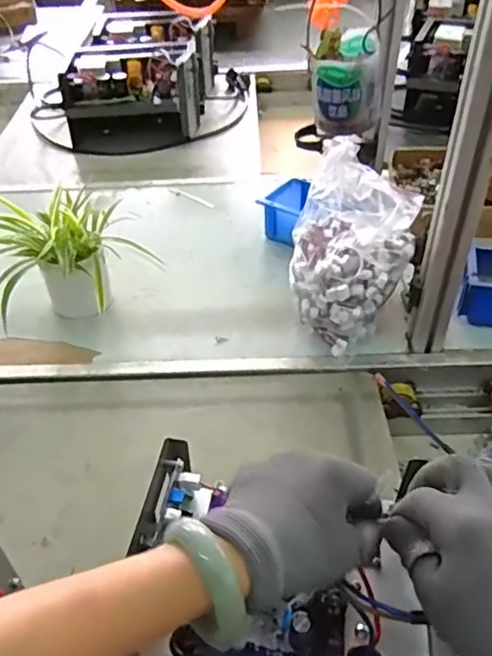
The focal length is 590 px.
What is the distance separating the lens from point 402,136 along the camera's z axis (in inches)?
51.11

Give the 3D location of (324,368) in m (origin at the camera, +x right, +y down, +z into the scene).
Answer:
(0.104, 0.053, 0.780)

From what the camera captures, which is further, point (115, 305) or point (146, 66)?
point (146, 66)

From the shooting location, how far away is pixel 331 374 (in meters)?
0.77

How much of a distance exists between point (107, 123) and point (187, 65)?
217 mm

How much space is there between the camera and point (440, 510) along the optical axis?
344 mm

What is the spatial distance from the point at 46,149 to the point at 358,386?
942mm

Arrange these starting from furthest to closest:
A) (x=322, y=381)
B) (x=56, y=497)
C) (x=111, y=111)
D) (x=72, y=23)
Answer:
(x=72, y=23) → (x=111, y=111) → (x=322, y=381) → (x=56, y=497)

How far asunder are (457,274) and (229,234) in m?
0.45

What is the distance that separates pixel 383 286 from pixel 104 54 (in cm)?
89.3

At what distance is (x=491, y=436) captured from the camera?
76.6 cm

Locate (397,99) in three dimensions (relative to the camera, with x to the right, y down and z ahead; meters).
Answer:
(0.336, -0.508, 1.352)

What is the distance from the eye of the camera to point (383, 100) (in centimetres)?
101.3

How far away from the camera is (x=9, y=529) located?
0.62 meters

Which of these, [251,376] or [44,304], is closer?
[251,376]

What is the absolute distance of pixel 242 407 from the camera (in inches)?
28.59

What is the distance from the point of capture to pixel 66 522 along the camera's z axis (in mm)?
626

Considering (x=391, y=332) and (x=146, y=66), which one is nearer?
(x=391, y=332)

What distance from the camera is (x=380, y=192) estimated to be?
0.75m

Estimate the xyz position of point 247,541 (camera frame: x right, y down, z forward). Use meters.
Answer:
(0.001, 0.116, 0.315)

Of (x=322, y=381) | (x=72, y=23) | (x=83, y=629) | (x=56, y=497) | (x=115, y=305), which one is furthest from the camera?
(x=72, y=23)

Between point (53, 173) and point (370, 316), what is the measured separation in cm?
78.7

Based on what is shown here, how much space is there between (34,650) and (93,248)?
0.64 m
